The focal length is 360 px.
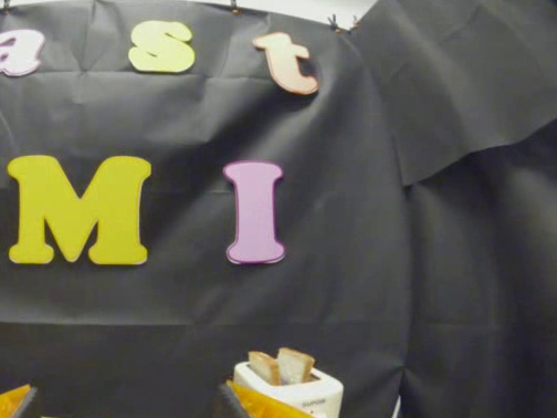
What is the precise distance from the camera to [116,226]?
0.787 meters

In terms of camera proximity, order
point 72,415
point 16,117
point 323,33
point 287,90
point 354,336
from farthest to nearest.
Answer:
point 323,33
point 287,90
point 354,336
point 16,117
point 72,415

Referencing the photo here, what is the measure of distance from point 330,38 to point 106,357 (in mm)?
1441

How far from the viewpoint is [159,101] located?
893mm

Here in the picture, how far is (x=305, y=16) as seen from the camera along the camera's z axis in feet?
4.275

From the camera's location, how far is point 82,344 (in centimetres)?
69.1

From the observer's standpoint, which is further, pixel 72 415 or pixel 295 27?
pixel 295 27

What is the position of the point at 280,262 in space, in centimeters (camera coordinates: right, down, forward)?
(0.7, 15.4, 91.9)

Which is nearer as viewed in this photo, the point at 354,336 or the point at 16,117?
the point at 16,117

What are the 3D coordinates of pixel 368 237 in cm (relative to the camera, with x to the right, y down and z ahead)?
(27.0, 8.1, 101.4)

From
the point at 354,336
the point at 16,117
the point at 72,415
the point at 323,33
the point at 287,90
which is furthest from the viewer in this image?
the point at 323,33

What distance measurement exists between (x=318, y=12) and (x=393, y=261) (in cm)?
116.7

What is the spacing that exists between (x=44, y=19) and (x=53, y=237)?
840 mm

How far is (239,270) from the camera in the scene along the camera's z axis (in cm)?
87.9

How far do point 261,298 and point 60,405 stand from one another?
60.6cm

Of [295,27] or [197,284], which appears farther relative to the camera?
[295,27]

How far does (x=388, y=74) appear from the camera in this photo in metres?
1.137

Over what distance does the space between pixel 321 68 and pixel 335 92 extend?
4.84 inches

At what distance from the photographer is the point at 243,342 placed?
840 mm

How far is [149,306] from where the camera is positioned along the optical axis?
2.557 feet

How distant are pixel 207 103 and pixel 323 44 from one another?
60.6cm

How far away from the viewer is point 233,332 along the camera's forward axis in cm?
83.9

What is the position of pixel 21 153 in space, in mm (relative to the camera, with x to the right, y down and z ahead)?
(-625, -186, 715)
